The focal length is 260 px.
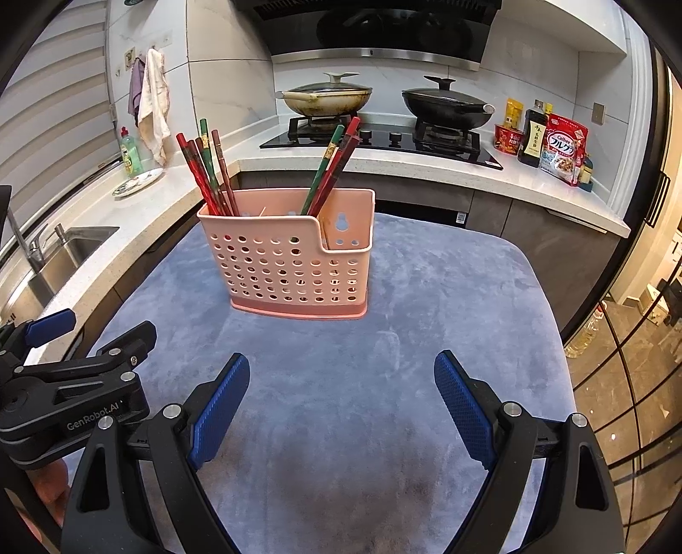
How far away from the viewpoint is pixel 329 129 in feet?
2.706

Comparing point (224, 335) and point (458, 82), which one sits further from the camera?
point (458, 82)

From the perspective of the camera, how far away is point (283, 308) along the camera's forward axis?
32.4 cm

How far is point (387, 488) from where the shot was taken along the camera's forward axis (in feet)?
0.611

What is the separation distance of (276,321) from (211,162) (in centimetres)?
21.2

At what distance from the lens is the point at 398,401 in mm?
251

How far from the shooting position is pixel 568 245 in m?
0.612

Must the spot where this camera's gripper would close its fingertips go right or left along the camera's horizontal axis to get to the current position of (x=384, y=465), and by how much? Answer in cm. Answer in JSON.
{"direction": "right", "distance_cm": 3.7}

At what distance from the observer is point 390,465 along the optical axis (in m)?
0.203

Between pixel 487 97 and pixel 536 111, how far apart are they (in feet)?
0.962

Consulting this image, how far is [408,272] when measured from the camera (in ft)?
1.285

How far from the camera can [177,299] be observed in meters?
0.350

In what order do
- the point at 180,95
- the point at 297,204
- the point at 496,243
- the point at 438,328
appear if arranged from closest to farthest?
the point at 297,204 < the point at 438,328 < the point at 496,243 < the point at 180,95

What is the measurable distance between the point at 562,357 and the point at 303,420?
1.155 ft

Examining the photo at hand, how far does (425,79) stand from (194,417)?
126.6 centimetres

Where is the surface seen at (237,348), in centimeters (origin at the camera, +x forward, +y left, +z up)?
(29.5, 12.8, -7.5)

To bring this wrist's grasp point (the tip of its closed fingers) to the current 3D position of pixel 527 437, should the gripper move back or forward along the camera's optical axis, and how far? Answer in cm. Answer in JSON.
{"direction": "back", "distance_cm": 7.4}

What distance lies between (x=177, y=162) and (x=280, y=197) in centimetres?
72.3

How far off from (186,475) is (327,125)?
0.999 metres

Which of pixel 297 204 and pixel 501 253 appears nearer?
pixel 297 204

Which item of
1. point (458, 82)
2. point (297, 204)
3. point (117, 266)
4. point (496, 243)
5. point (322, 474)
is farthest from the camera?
point (458, 82)

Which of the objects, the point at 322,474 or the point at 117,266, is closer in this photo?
the point at 322,474

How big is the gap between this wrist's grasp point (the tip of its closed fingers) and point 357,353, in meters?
0.171

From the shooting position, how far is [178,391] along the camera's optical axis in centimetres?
24.7

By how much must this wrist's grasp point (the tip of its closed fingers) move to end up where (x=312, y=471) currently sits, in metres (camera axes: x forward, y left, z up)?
(0.071, 0.030, -0.135)

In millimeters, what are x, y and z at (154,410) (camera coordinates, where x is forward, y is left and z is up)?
(225, 221, -145)

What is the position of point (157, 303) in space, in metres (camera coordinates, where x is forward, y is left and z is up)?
(0.343, 0.294, -0.027)
